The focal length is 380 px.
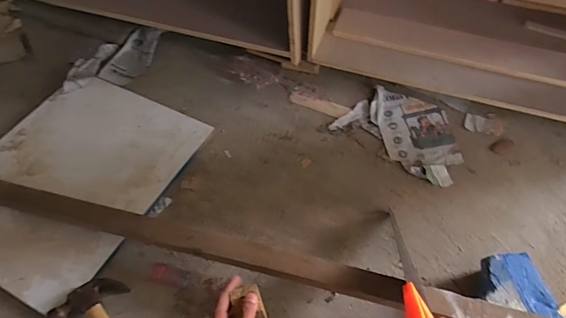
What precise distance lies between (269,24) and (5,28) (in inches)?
31.57

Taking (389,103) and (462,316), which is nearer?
(462,316)

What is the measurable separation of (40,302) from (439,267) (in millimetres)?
765

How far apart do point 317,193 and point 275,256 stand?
8.64 inches

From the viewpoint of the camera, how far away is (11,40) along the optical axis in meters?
1.209

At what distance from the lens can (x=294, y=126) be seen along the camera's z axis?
0.943m

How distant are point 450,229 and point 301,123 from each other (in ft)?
1.397

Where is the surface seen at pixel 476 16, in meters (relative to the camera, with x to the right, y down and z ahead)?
(0.564, -0.414, 1.089)

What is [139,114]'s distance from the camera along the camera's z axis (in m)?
0.963

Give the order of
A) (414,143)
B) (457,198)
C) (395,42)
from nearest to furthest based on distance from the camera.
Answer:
(457,198)
(414,143)
(395,42)

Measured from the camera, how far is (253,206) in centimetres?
82.2

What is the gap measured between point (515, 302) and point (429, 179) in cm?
30.5

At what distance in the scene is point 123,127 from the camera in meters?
0.946

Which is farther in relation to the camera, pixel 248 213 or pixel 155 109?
pixel 155 109

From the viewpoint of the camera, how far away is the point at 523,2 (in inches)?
40.45

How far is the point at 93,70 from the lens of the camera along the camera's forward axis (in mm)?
1058

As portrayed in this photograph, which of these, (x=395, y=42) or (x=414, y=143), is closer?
(x=414, y=143)

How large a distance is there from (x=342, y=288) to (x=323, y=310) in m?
0.104

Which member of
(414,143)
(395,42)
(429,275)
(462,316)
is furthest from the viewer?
(395,42)

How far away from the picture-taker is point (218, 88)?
100.0cm

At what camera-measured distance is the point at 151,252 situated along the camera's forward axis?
76.9 centimetres

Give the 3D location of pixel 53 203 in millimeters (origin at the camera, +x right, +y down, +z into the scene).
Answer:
(-460, 91, 793)

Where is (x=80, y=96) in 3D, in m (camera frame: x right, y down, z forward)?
(-0.510, -0.157, 1.009)
